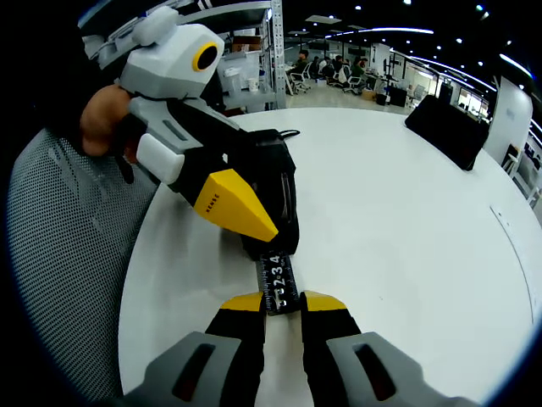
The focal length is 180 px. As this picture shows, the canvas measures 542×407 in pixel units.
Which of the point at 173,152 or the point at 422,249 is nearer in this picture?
the point at 173,152

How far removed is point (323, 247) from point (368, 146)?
0.751 ft

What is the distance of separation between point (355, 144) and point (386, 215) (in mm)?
165

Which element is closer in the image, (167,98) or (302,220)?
(167,98)

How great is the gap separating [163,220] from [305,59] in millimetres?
4990

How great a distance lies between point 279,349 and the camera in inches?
3.77

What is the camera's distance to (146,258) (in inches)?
5.86

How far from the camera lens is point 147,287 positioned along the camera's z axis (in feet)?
0.416

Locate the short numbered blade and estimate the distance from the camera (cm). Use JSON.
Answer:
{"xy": [278, 283], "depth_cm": 11.6}

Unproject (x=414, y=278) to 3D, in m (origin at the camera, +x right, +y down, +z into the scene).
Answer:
(0.123, 0.063, 0.119)

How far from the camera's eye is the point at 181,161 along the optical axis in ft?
0.292

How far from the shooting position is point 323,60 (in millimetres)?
3587

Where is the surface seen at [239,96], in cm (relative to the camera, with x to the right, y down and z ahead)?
(-22.1, -63.8, 86.4)

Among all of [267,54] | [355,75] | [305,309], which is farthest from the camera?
[355,75]

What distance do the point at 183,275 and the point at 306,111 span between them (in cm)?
45.3

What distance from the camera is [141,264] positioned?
144mm

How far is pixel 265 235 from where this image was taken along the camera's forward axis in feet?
0.356

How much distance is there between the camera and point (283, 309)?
0.106 m
